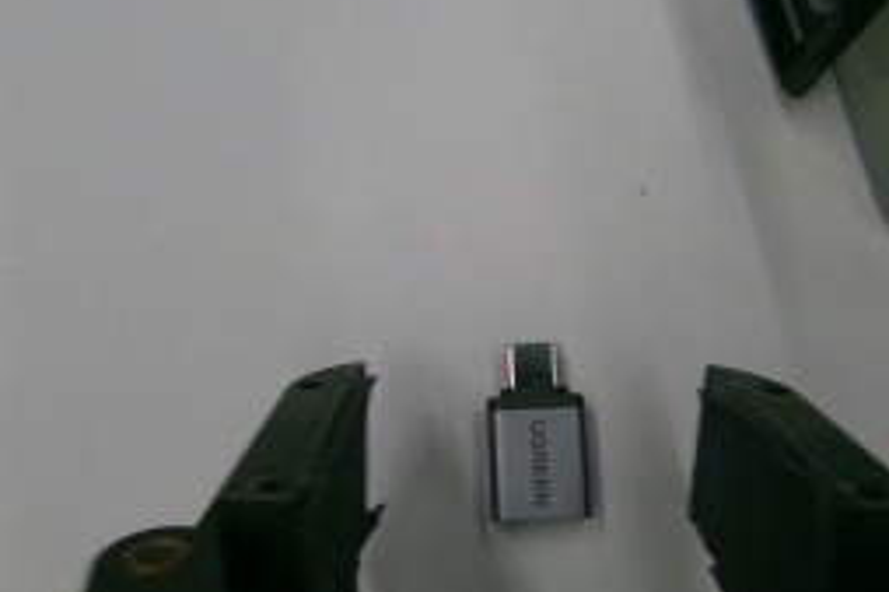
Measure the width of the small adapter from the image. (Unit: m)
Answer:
0.013 metres.
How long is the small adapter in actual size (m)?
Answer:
0.026 metres.
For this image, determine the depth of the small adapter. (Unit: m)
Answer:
0.111 metres.
